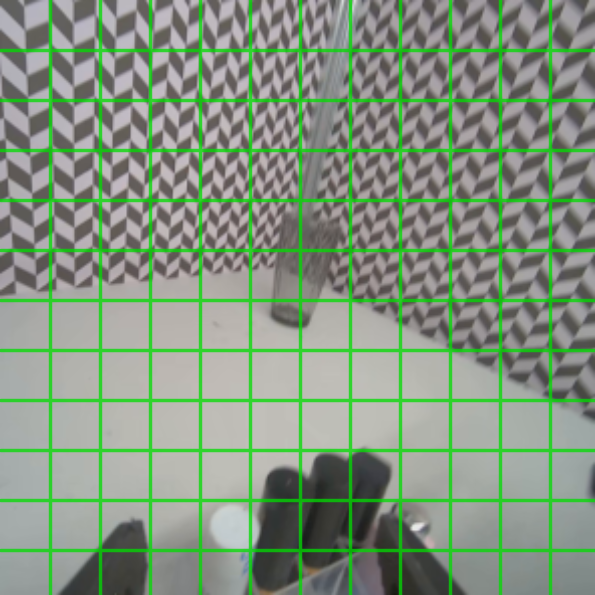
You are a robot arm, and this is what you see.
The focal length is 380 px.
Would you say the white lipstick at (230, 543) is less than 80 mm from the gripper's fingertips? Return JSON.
{"result": true}
